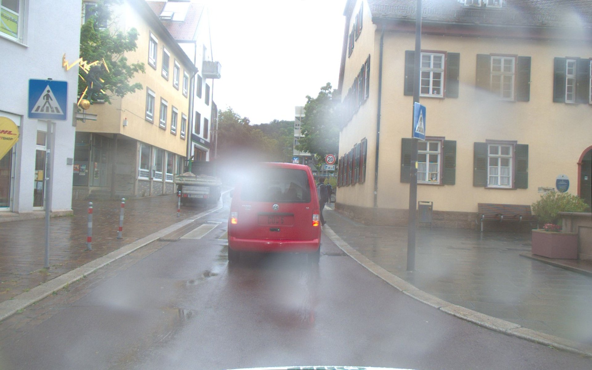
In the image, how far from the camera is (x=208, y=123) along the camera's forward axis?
48912 mm

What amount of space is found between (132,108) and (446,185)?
1781 cm

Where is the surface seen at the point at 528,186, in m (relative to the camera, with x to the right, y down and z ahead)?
(8.30, 0.14, 18.12)

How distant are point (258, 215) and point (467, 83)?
12.6 meters

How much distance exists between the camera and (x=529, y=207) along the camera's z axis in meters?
18.0

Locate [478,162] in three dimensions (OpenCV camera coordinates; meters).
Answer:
(6.46, -0.68, 18.12)

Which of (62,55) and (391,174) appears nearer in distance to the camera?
(62,55)

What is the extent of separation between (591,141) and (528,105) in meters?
2.62

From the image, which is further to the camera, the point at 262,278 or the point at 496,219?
the point at 496,219

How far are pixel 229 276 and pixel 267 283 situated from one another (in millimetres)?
713

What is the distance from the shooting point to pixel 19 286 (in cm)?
596

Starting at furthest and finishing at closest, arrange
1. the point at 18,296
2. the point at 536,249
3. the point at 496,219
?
the point at 496,219, the point at 536,249, the point at 18,296

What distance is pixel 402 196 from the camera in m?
18.1

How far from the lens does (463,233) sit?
59.0 feet

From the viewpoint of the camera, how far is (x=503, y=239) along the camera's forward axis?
17923mm

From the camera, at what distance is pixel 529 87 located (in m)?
18.3

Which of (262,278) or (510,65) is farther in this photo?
(510,65)

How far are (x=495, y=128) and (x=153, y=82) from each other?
2128cm

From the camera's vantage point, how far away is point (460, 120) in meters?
18.2

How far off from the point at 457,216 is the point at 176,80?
25.7 meters

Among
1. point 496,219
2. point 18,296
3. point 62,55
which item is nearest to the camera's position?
point 18,296

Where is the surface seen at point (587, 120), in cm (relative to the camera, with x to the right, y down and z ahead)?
(1055, -215, 1833)

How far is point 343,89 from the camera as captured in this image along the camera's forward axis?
2960 cm
